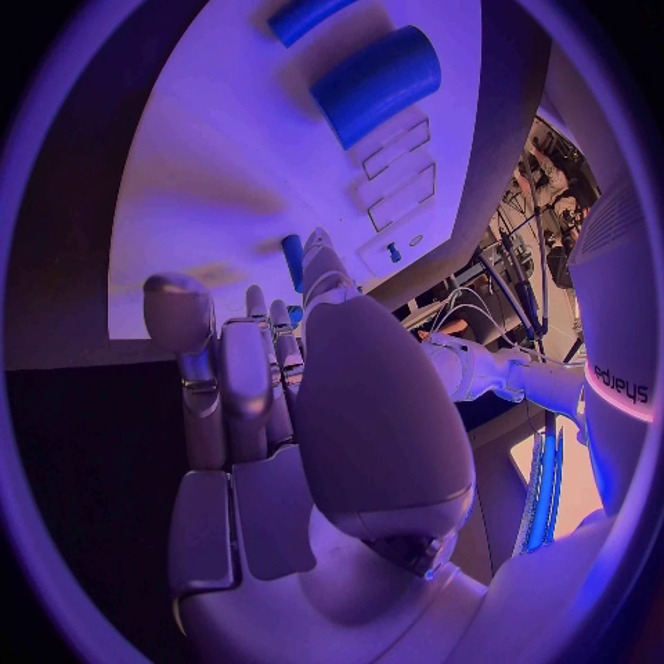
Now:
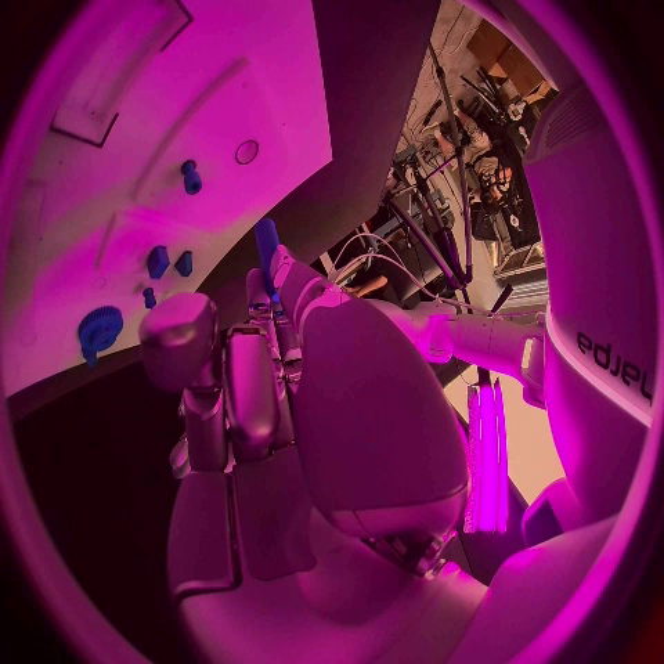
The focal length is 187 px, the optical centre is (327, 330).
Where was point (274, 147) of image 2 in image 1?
[427, 236]
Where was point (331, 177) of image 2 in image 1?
[446, 247]
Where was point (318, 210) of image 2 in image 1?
[431, 267]
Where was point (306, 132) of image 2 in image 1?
[443, 226]
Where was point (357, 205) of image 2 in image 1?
[455, 261]
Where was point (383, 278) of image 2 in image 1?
[463, 322]
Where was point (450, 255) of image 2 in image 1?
[529, 306]
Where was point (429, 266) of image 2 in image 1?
[510, 314]
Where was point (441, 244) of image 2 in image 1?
[521, 295]
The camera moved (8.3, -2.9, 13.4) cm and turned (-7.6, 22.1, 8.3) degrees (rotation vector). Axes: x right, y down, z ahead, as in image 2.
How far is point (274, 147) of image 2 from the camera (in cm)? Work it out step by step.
Match in image 1: (427, 236)
Lens distortion: too large to triangulate
Depth ≈ 14.2 cm
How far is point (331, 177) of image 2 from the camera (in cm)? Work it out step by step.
Match in image 1: (446, 247)
Lens distortion: too large to triangulate
Depth ≈ 25.7 cm
